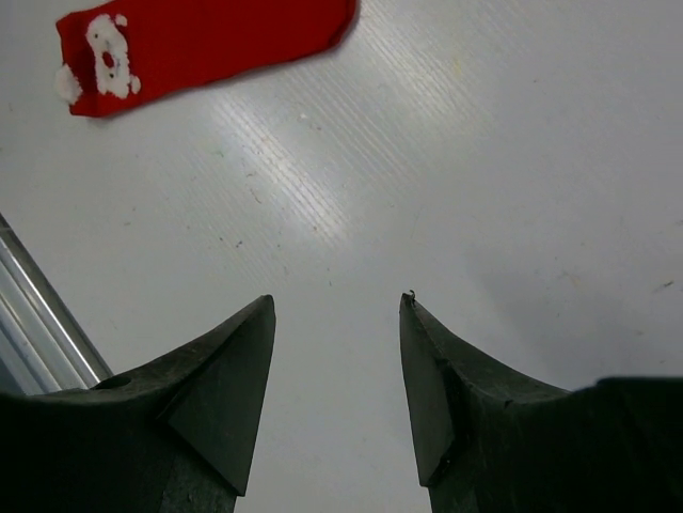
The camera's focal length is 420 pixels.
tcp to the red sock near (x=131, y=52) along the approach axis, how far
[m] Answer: 0.237m along the approach axis.
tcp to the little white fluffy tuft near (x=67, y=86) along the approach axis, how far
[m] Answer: 0.224m along the approach axis.
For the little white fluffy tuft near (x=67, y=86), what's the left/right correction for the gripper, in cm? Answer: Maybe 21.6cm left.
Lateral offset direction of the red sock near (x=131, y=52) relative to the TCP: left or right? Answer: That's left.
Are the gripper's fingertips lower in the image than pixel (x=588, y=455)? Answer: No.
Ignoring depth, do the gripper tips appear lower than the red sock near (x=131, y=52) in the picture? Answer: Yes.
